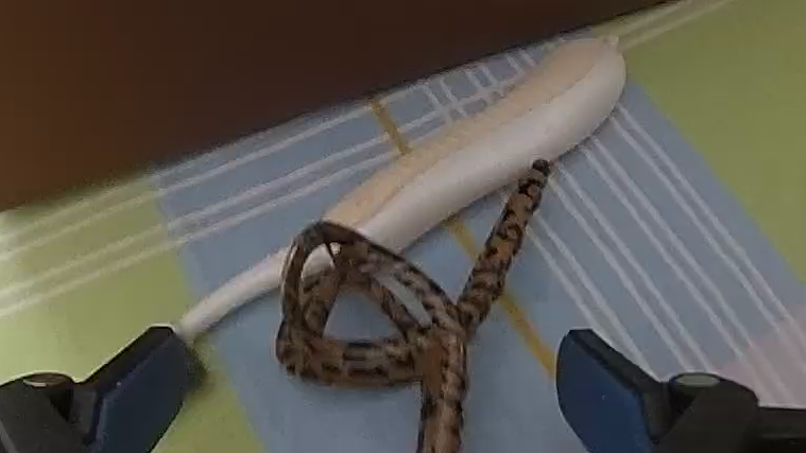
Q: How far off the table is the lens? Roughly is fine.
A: 7 inches.
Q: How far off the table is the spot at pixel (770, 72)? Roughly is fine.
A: 0 inches.
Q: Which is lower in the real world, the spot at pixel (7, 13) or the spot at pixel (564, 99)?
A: The spot at pixel (564, 99).
